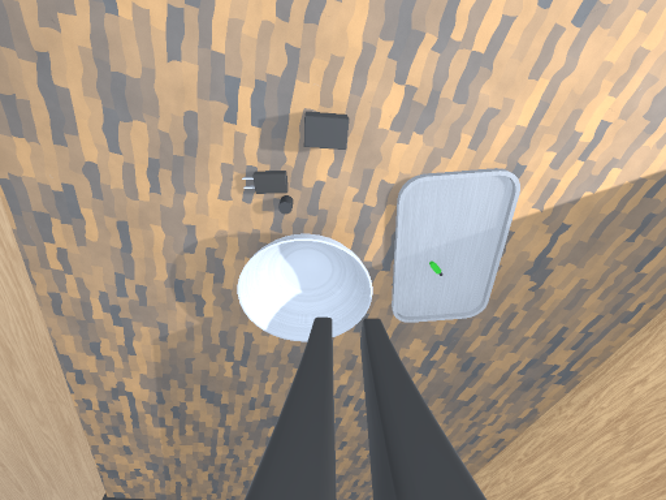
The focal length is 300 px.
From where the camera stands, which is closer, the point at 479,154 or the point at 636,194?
the point at 479,154

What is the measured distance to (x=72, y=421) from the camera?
195.3 centimetres

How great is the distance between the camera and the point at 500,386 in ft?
2.33

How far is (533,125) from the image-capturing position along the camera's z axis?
1.280 ft

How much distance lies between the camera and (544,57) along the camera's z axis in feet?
1.15

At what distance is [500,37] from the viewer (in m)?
0.34

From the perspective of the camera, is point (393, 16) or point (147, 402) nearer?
point (393, 16)

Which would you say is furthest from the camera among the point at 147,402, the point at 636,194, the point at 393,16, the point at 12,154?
the point at 147,402

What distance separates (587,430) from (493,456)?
331mm

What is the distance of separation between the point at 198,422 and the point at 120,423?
0.19 m

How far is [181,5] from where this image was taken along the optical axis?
311 mm

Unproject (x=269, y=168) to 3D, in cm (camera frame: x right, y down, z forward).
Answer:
(-8.7, -11.1, 40.7)

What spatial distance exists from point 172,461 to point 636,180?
122.0 centimetres

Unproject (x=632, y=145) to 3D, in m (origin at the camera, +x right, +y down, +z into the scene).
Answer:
(0.413, -0.144, 0.409)

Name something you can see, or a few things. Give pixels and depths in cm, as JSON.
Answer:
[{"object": "bowl", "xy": [305, 287], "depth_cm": 51.7}, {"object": "cap", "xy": [285, 205], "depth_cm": 41.1}, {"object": "plug", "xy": [268, 181], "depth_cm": 39.9}, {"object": "block", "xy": [325, 130], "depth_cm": 35.0}, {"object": "tray", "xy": [452, 238], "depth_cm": 47.6}]

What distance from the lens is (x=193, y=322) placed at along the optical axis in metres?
0.56

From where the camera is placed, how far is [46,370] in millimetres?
1671

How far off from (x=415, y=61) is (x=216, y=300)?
0.47 meters
